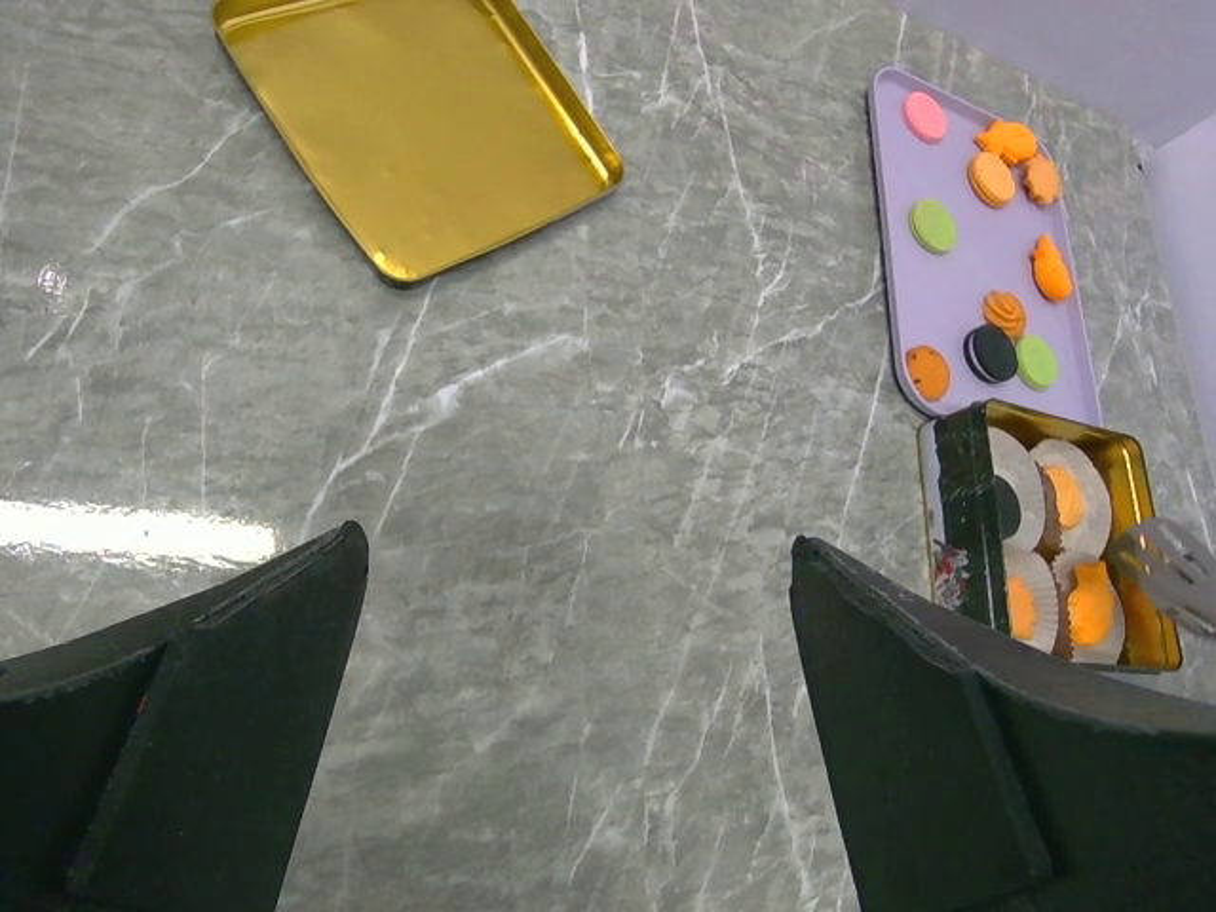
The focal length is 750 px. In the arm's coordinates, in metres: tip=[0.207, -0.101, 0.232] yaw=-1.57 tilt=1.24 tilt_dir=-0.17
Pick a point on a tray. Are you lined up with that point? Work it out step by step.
Tray: at (432, 118)
Going straight down, the gripper lands at: (377, 635)
Error right in the image ≈ -0.001 m
Error up in the image ≈ 0.288 m
Image right, in the arm's axes = (cos(yaw), sin(yaw)) = (cos(-1.57), sin(-1.57)) = (0.001, -1.000)
Image up, in the arm's axes = (-sin(yaw), cos(yaw)) = (1.000, 0.001)
Move = error right · image right + error up · image up = -0.001 · (0.001, -1.000) + 0.288 · (1.000, 0.001) = (0.288, 0.001) m
Target = tip + move = (0.207, -0.101) + (0.288, 0.001) = (0.495, -0.100) m
Length of the move = √(0.288² + 0.001²) = 0.288 m
Lined up (within 0.02 m)? 0.288 ≥ 0.02, so no
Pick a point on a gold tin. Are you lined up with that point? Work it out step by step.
Gold tin: at (947, 437)
Going straight down, the gripper lands at: (377, 635)
Error right in the image ≈ 0.357 m
Error up in the image ≈ 0.146 m
Image right, in the arm's axes = (cos(yaw), sin(yaw)) = (cos(-1.57), sin(-1.57)) = (0.001, -1.000)
Image up, in the arm's axes = (-sin(yaw), cos(yaw)) = (1.000, 0.001)
Move = error right · image right + error up · image up = 0.357 · (0.001, -1.000) + 0.146 · (1.000, 0.001) = (0.146, -0.357) m
Target = tip + move = (0.207, -0.101) + (0.146, -0.357) = (0.353, -0.458) m
Length of the move = √(0.146² + (-0.357)²) = 0.386 m
Lined up (within 0.02 m)? 0.386 ≥ 0.02, so no
